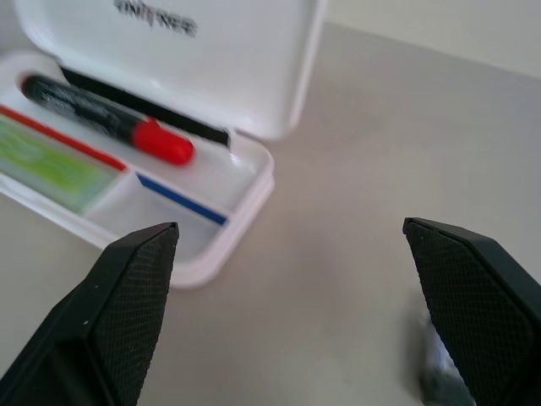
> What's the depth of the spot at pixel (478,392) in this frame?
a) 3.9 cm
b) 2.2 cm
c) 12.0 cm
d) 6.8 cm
d
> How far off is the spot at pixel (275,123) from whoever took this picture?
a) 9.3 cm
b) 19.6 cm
b
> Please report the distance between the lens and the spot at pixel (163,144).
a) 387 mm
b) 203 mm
b
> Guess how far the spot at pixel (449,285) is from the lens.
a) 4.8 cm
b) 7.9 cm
b
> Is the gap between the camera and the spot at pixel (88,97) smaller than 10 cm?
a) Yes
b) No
b
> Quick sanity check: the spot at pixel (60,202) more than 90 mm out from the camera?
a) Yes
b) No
a
